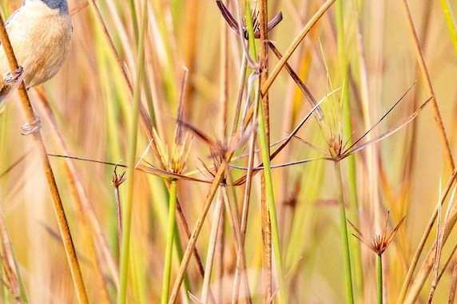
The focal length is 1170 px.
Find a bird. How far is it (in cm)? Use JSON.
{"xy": [29, 48], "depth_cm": 93.1}
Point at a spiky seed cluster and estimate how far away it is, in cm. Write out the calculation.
Location: (379, 238)
Opposite edges: (359, 241), (404, 219)
Size in pixels = sqrt((404 - 359)^2 + (241 - 219)^2) = 50 px
Actual size: about 2.8 cm
Depth = focal length * actual size / size in pixels = 1170 * 2.8 / 50 = 65.5 cm
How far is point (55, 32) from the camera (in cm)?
91.4
